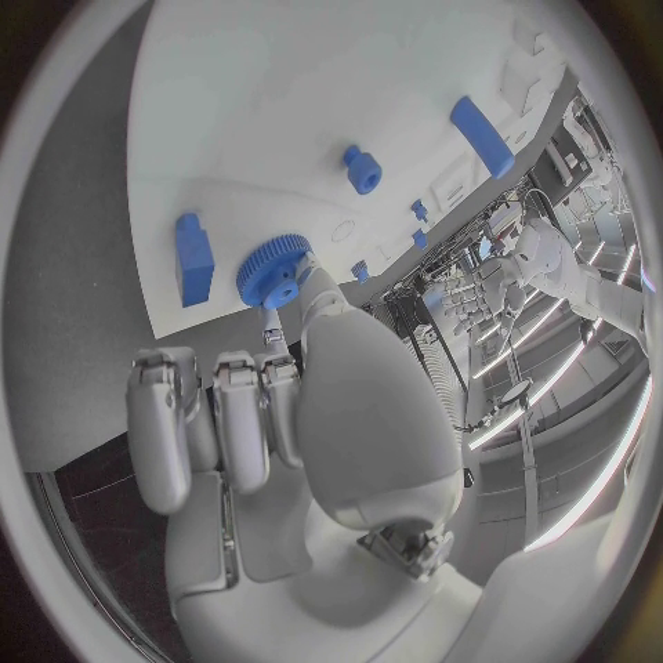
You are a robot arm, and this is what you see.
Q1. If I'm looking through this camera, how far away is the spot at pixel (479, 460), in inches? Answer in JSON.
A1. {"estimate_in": 85.6}

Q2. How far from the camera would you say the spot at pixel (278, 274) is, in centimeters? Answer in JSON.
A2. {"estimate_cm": 11.7}

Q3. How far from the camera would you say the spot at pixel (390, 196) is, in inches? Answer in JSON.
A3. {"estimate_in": 5.3}

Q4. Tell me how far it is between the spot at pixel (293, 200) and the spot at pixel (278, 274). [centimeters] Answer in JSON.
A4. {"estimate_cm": 4.0}

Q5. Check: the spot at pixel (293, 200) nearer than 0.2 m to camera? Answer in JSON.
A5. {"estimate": true}

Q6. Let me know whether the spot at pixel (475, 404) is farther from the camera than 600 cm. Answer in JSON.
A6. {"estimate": false}

